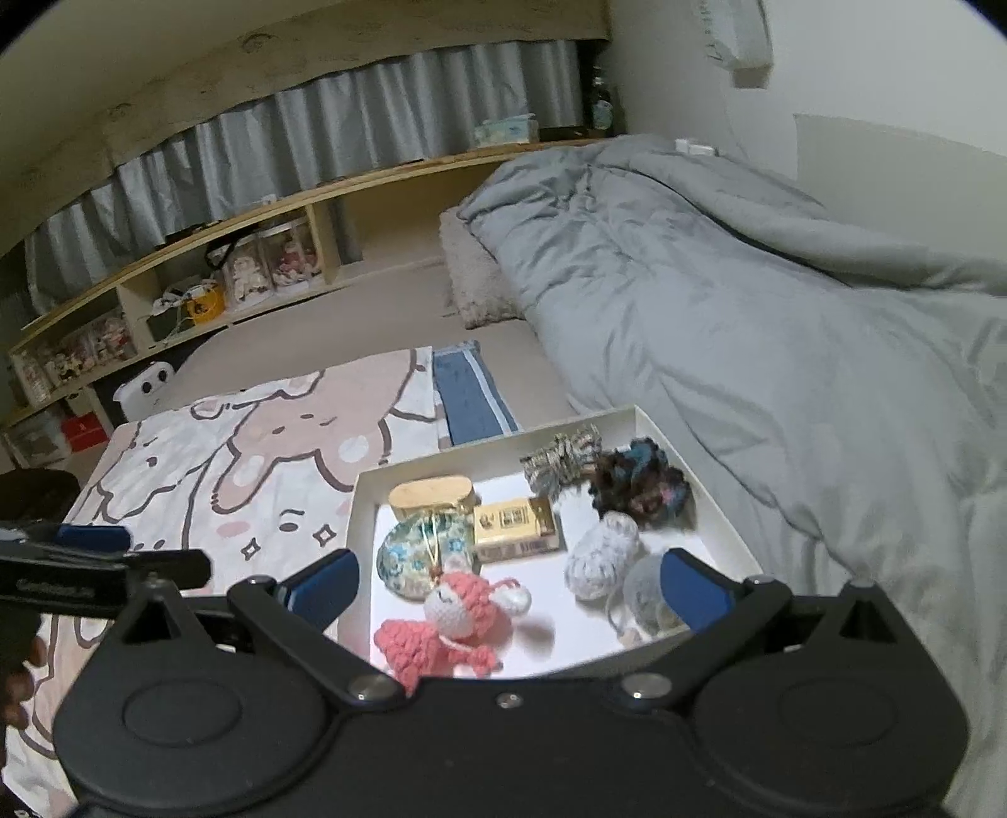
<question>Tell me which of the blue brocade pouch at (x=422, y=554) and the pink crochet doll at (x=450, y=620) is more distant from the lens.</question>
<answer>blue brocade pouch</answer>
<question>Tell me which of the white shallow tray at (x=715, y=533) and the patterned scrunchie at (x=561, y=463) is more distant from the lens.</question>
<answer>patterned scrunchie</answer>
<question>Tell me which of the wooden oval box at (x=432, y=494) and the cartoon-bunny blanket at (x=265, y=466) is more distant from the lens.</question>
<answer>cartoon-bunny blanket</answer>
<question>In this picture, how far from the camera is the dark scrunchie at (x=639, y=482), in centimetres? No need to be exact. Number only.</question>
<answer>41</answer>
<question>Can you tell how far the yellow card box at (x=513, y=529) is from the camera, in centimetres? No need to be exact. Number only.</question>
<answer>41</answer>
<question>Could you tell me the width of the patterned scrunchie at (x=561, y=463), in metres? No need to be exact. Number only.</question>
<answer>0.05</answer>
